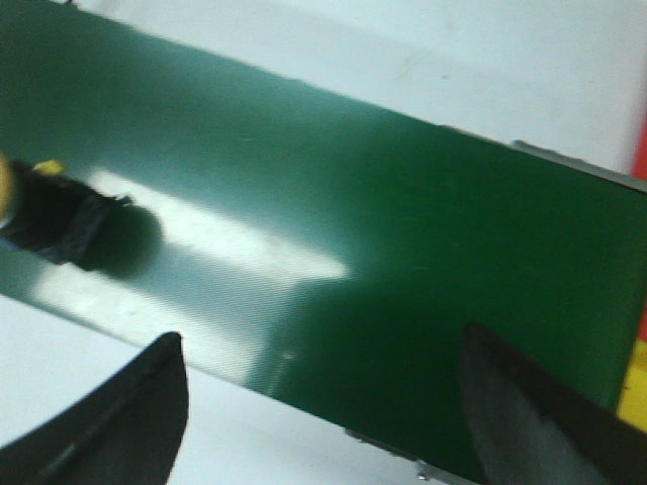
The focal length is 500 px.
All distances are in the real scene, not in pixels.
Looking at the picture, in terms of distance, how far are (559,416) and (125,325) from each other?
0.651 ft

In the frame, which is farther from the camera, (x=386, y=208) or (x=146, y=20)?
(x=146, y=20)

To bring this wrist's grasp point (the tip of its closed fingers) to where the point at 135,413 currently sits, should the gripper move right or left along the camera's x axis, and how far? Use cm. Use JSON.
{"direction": "left", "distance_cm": 3.4}

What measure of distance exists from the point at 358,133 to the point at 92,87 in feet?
0.431

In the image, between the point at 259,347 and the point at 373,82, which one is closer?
the point at 259,347

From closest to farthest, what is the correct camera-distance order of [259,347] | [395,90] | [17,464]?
[17,464] < [259,347] < [395,90]

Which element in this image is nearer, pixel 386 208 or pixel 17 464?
pixel 17 464

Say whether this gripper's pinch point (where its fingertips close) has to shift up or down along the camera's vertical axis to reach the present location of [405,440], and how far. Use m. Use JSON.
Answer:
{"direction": "down", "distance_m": 0.060}

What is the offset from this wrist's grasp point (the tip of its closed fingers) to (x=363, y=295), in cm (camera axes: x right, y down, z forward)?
(1.7, -0.2, 11.2)

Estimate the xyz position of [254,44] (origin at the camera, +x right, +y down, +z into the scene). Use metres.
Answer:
(-0.042, -0.118, 0.317)

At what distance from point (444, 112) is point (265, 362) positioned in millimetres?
187

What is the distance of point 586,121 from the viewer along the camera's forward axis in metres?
0.305

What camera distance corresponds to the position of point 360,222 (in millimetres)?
233

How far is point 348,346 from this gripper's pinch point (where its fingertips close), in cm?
11.1

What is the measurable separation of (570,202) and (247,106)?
15.8 cm

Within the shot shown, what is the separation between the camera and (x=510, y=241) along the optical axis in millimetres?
229

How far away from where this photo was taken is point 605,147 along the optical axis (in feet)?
0.989

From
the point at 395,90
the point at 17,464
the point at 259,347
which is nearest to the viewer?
the point at 17,464

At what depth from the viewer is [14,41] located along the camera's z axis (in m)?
0.251

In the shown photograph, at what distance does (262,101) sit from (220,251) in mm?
75

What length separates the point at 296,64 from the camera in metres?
0.315

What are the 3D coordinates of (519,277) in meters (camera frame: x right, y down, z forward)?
(0.090, 0.021, 0.227)

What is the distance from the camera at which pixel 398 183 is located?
23.4cm

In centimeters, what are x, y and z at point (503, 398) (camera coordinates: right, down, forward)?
(3.3, 3.1, 9.1)

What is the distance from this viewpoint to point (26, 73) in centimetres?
24.8

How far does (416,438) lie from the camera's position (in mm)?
220
